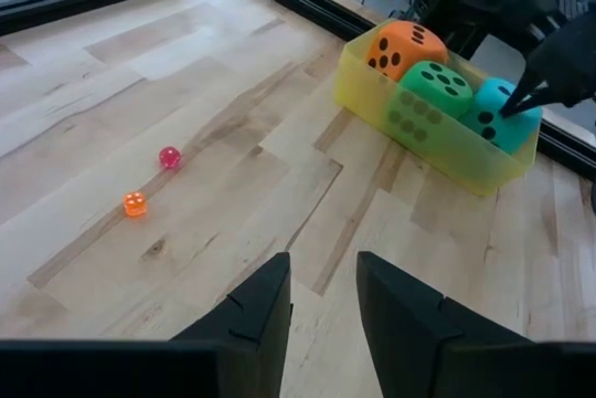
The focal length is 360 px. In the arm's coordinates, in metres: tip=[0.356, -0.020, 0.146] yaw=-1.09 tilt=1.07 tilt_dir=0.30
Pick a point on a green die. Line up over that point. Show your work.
Green die: pixel (429, 94)
Going straight down, the gripper lands at: (232, 385)
Gap right in the image: about 0.178 m
Gap up in the image: about 0.293 m
Image right, in the arm's axes = (cos(yaw), sin(yaw)) = (cos(-1.09), sin(-1.09)) = (0.462, -0.887)
Image up, in the arm's axes = (-sin(yaw), cos(yaw)) = (0.887, 0.462)
Move = gap right * image right + gap up * image up = 0.178 * (0.462, -0.887) + 0.293 * (0.887, 0.462) = (0.342, -0.023) m
New position = tip + move = (0.356, -0.020) + (0.342, -0.023) = (0.698, -0.043) m
Length of the move = sqrt(0.342^2 + (-0.023)^2) = 0.343 m
Lined up before the move (within 0.02 m)? 0.343 >= 0.02, so no
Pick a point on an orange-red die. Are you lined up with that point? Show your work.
Orange-red die: pixel (406, 50)
Going straight down, the gripper lands at: (232, 385)
Gap right in the image: about 0.172 m
Gap up in the image: about 0.392 m
Image right, in the arm's axes = (cos(yaw), sin(yaw)) = (cos(-1.09), sin(-1.09)) = (0.462, -0.887)
Image up, in the arm's axes = (-sin(yaw), cos(yaw)) = (0.887, 0.462)
Move = gap right * image right + gap up * image up = 0.172 * (0.462, -0.887) + 0.392 * (0.887, 0.462) = (0.427, 0.029) m
New position = tip + move = (0.356, -0.020) + (0.427, 0.029) = (0.783, 0.009) m
Length of the move = sqrt(0.427^2 + 0.029^2) = 0.428 m
Lined up (within 0.02 m)? 0.428 >= 0.02, so no
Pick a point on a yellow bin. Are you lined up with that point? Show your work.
Yellow bin: pixel (456, 166)
Going straight down, the gripper lands at: (232, 385)
Gap right in the image: about 0.235 m
Gap up in the image: about 0.245 m
Image right, in the arm's axes = (cos(yaw), sin(yaw)) = (cos(-1.09), sin(-1.09)) = (0.462, -0.887)
Image up, in the arm's axes = (-sin(yaw), cos(yaw)) = (0.887, 0.462)
Move = gap right * image right + gap up * image up = 0.235 * (0.462, -0.887) + 0.245 * (0.887, 0.462) = (0.326, -0.095) m
New position = tip + move = (0.356, -0.020) + (0.326, -0.095) = (0.682, -0.115) m
Length of the move = sqrt(0.326^2 + (-0.095)^2) = 0.340 m
Lined up (within 0.02 m)? 0.340 >= 0.02, so no
